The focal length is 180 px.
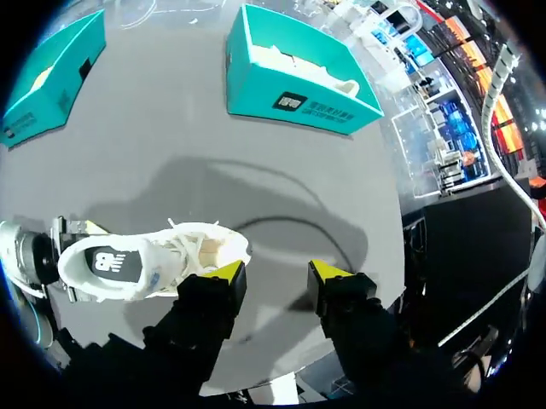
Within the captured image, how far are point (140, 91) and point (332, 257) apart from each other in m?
0.57

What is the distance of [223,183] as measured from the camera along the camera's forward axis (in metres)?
0.31

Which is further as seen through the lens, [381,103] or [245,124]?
[381,103]

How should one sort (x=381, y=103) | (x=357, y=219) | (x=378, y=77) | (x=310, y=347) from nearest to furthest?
(x=310, y=347), (x=357, y=219), (x=381, y=103), (x=378, y=77)

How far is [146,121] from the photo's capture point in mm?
254

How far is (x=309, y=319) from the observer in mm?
332

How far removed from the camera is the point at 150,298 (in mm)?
210

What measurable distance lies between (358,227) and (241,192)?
1.070 ft

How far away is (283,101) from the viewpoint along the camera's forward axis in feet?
1.04

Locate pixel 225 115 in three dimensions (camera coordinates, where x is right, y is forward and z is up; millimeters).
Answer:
(-100, 332, 166)

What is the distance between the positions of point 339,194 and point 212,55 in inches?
19.30

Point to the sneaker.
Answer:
[154,260]

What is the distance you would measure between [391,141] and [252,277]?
3094mm

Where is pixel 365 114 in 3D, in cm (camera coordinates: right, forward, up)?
(22.4, 37.4, 20.4)

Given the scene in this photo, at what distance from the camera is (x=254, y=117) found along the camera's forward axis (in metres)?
0.36

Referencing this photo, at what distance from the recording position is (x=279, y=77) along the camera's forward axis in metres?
0.25

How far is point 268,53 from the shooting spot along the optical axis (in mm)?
416

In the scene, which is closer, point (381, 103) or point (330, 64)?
point (330, 64)
